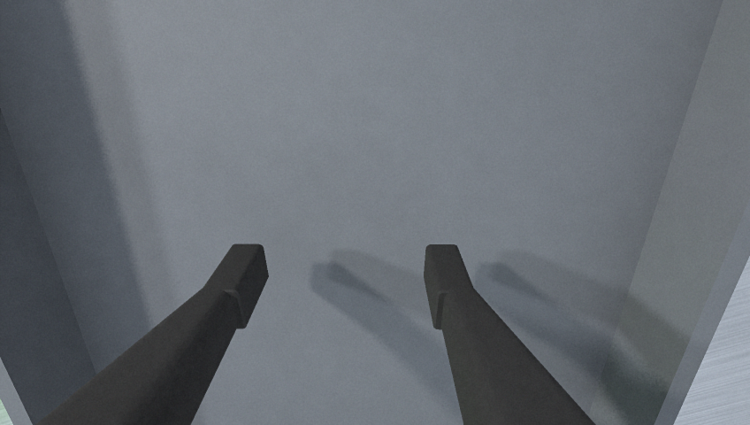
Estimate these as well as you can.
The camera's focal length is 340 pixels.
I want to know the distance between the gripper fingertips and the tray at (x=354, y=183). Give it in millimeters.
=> around 28 mm
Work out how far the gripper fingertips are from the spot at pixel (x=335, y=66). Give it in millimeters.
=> around 62 mm
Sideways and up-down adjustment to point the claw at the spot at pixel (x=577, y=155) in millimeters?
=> 79 mm to the right, then 29 mm up
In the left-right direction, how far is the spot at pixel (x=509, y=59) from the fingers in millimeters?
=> 52 mm to the right
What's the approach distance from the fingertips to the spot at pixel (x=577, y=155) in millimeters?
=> around 21 mm
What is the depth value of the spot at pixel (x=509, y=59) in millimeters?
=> around 105 mm
